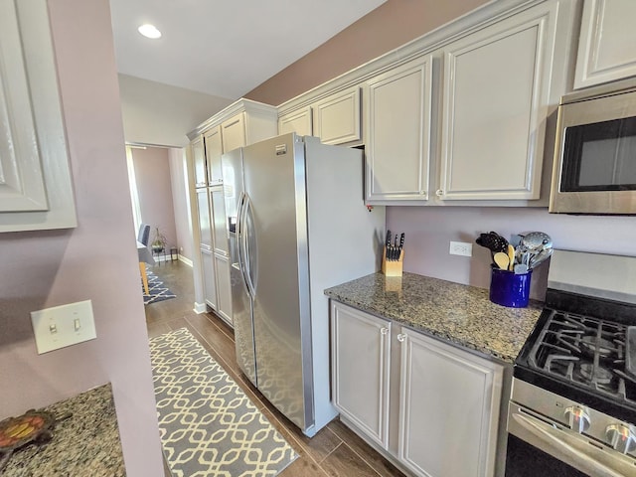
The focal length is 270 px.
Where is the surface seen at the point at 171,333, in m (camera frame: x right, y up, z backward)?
(-1.68, -1.09, -3.12)

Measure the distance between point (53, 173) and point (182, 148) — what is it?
10.2 ft

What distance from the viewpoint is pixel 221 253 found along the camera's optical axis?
297cm

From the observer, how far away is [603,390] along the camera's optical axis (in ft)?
2.65

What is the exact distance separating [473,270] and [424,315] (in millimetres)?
614

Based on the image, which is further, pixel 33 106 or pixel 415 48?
pixel 415 48

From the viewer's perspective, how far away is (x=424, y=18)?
1.71 metres

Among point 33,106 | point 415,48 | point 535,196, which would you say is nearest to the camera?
point 33,106

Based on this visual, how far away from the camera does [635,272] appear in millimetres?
1154

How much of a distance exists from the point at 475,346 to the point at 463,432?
42cm

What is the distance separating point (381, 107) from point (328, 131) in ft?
1.47

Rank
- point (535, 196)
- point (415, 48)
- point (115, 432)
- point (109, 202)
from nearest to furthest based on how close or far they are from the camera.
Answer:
point (115, 432), point (109, 202), point (535, 196), point (415, 48)

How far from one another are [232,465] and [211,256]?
2.11 m

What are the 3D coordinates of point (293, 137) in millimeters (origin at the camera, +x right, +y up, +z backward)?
(-130, 537, -1450)

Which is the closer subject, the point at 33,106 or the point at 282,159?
the point at 33,106

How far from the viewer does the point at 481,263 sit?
1646mm

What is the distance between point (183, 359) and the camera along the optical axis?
8.59 ft

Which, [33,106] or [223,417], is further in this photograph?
[223,417]

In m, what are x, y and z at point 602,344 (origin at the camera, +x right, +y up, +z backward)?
(1.09, -0.40, -1.04)

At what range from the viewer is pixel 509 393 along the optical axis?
3.29 ft

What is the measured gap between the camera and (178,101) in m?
3.12

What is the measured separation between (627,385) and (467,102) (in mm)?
1225

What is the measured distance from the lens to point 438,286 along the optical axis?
5.61 feet
